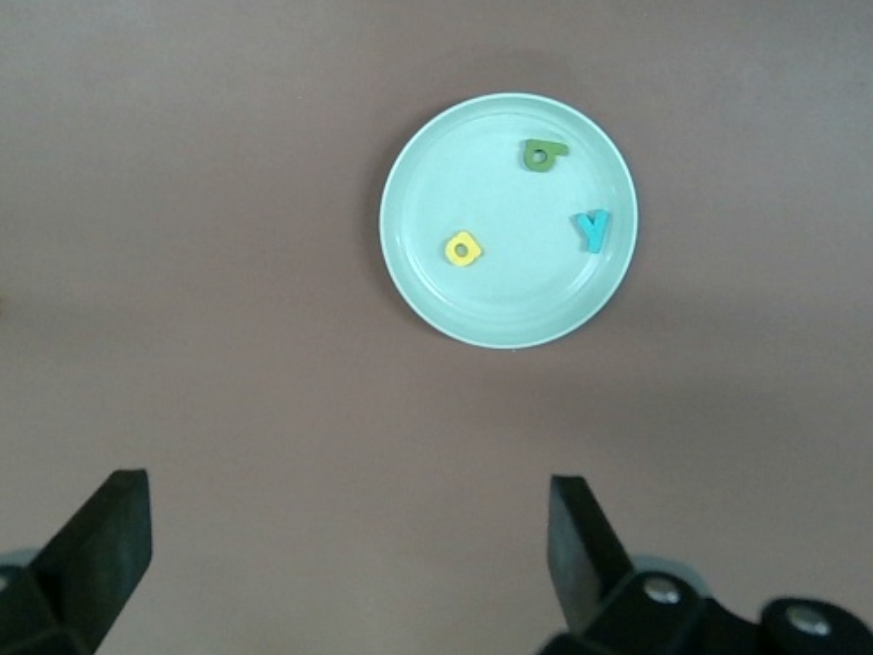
How far must the jaws travel forward to reach the level of the mint-green plate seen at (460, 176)?
[A] 8 cm [B] 38 cm [C] 17 cm
[B]

Homework: given the wrist camera view, must the robot's hand move up or down to point directly at the mint-green plate?
[A] up [B] down
[A]

Give the horizontal offset in the image from the fingertips to the mint-green plate.
[A] 6 cm to the left [B] 6 cm to the right
[B]

